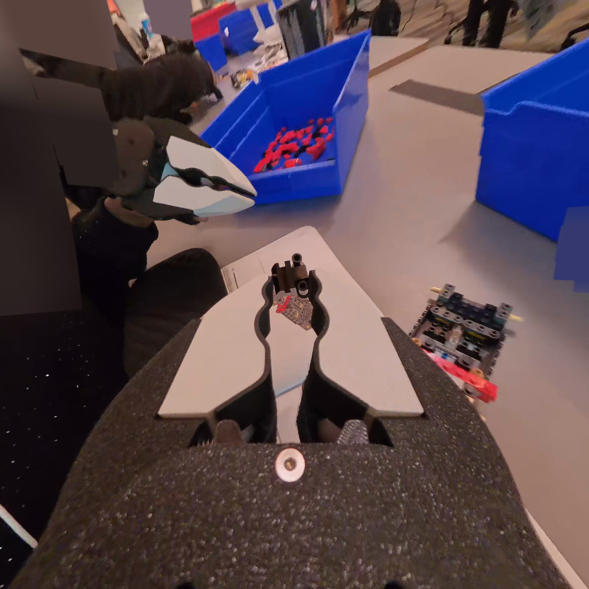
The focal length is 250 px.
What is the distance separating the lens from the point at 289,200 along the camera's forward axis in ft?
1.19

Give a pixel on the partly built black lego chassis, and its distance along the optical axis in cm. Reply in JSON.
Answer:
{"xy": [462, 331], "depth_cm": 19.4}

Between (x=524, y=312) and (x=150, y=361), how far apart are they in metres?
0.26

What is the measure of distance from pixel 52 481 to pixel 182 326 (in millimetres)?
140

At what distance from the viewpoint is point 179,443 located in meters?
0.06

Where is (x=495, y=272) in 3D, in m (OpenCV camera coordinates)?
(0.180, -0.020, 0.221)

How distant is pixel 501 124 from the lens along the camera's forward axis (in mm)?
204

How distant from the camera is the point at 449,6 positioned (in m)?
3.12

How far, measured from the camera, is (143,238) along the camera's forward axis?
0.32 meters

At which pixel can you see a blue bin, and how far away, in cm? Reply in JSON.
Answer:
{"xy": [286, 105], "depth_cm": 49.6}

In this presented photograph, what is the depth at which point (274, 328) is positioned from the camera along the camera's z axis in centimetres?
24.8

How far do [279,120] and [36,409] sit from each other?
0.58 meters

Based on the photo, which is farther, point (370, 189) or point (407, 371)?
point (370, 189)

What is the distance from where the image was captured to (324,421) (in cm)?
18.6

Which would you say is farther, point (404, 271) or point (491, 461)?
point (404, 271)

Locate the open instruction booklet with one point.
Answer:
(337,271)

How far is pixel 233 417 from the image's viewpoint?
67mm

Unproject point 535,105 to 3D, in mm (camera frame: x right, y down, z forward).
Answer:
(172, -134, 176)

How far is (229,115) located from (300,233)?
0.26 meters

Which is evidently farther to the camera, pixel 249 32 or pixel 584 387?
pixel 249 32
